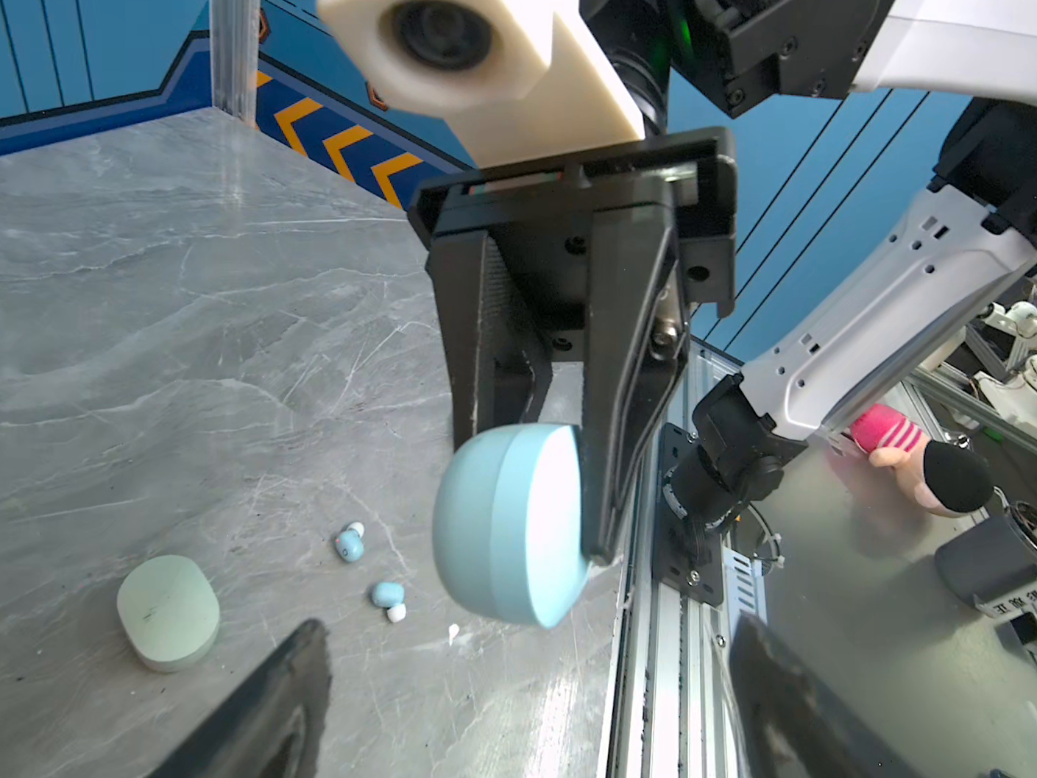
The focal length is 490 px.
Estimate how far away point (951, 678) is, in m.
0.512
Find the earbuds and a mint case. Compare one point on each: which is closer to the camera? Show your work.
Earbuds: pixel (349, 542), depth ≈ 35.1 cm
Mint case: pixel (167, 612), depth ≈ 27.3 cm
Depths: 27.3 < 35.1
Answer: mint case
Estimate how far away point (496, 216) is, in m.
0.143
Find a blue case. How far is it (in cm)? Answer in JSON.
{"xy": [511, 527], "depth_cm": 9.8}
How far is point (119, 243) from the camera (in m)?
0.470
